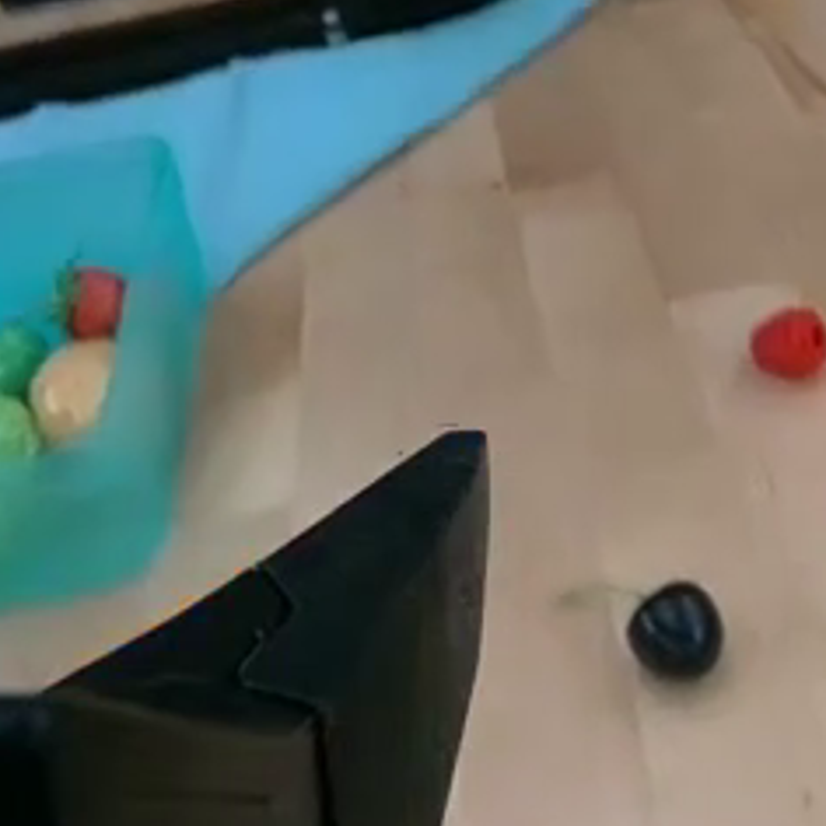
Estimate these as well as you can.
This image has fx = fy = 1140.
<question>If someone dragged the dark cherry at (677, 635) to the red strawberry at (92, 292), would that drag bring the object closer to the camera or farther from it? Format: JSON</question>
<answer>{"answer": "farther"}</answer>
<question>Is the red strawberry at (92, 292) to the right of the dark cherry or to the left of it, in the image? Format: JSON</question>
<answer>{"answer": "left"}</answer>
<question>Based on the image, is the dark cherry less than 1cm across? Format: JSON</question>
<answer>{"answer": false}</answer>
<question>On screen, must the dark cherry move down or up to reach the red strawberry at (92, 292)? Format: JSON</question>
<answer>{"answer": "up"}</answer>
